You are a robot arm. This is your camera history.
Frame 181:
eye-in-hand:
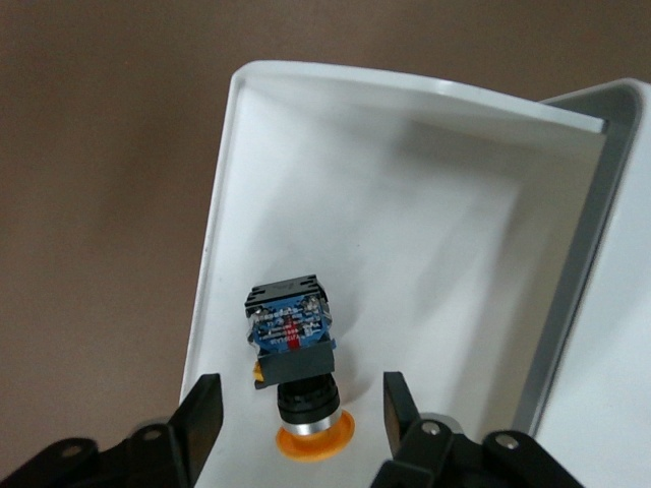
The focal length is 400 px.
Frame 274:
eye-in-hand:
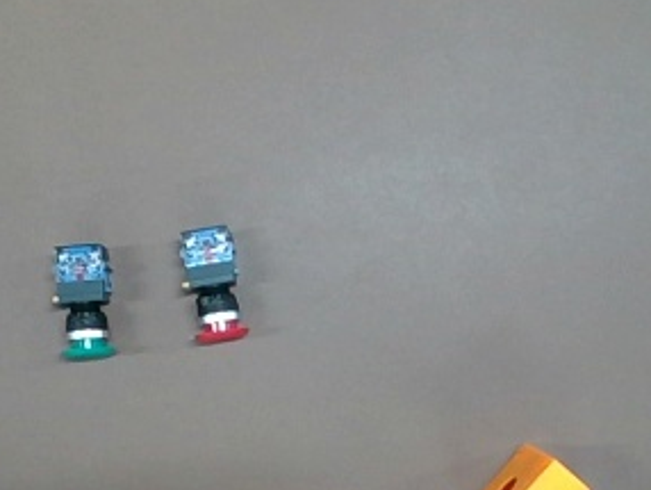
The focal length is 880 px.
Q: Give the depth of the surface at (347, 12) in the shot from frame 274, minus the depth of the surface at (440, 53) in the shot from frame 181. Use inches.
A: 11 in
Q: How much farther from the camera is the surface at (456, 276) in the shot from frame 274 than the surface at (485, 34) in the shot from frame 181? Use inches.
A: 10 in
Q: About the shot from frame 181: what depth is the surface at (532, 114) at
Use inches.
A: about 5 in
